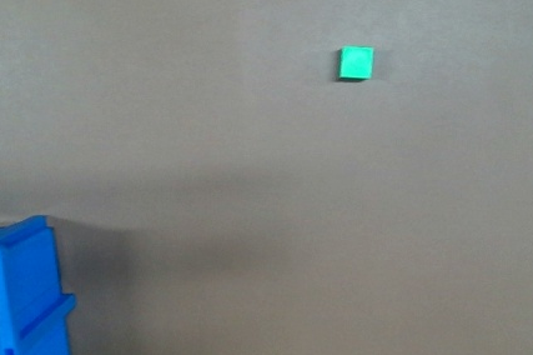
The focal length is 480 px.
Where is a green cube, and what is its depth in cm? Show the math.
Pixel: (356, 59)
Endpoints: (356, 46), (356, 79)
Span in the image = 79 - 46 = 33 px
True span: about 3.7 cm
Distance = focal length * true span / span in the image = 480 * 3.7 / 33 = 53.8 cm
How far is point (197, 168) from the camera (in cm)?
63.1
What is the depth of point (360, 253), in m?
0.643
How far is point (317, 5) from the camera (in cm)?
58.0
